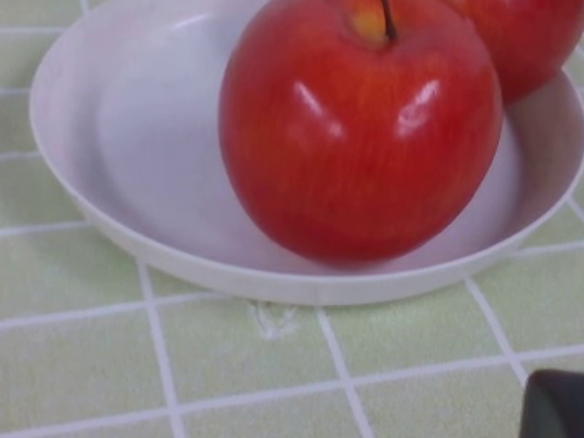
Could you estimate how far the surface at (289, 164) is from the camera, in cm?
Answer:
From the look of it, the surface at (289, 164) is 26.3 cm from the camera.
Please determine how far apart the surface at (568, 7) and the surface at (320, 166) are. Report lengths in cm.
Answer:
From the surface at (568, 7) to the surface at (320, 166) it is 11.4 cm.
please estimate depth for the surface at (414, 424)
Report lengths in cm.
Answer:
In camera coordinates, the surface at (414, 424) has a depth of 26.3 cm.
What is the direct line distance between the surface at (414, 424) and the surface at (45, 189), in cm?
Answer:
Between the surface at (414, 424) and the surface at (45, 189), the distance is 14.5 cm.
